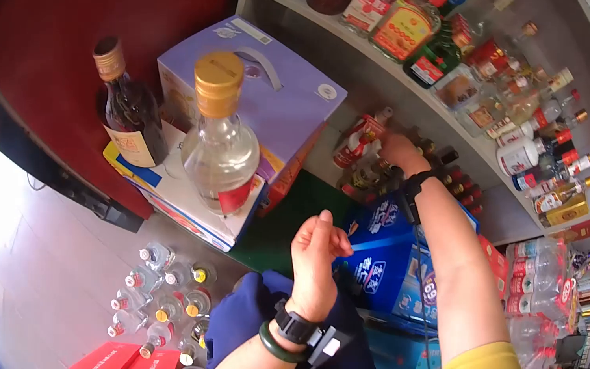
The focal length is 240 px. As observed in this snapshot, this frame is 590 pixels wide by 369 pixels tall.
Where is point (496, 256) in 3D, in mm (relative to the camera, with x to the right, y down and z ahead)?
(541, 202, 468)

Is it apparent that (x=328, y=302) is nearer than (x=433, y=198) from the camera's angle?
Yes

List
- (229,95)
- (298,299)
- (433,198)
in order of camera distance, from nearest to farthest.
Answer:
(229,95), (298,299), (433,198)

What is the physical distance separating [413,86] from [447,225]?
243 millimetres

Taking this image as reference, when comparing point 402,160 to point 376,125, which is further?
point 376,125

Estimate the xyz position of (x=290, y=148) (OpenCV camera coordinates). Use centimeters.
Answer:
(-0.6, -4.6, 30.9)

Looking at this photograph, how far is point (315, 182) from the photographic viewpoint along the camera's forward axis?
0.733 meters

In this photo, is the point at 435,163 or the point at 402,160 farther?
the point at 435,163

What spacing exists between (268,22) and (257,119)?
0.480m

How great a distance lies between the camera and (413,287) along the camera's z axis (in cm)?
39.9

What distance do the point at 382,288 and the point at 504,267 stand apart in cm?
43.0

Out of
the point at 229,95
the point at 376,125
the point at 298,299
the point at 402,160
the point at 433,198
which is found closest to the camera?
the point at 229,95

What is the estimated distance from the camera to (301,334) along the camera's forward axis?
250 millimetres

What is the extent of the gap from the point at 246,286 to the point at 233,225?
106 millimetres

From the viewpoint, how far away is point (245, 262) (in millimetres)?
726

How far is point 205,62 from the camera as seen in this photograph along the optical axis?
0.118 metres

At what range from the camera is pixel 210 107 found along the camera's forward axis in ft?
0.436

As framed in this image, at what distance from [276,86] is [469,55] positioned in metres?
0.424

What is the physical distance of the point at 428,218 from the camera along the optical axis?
0.317 m

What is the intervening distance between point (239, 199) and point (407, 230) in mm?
325

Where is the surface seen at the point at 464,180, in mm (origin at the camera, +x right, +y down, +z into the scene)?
(594, -10, 703)

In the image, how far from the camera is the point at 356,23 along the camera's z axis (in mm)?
317

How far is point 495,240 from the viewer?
2.120 feet
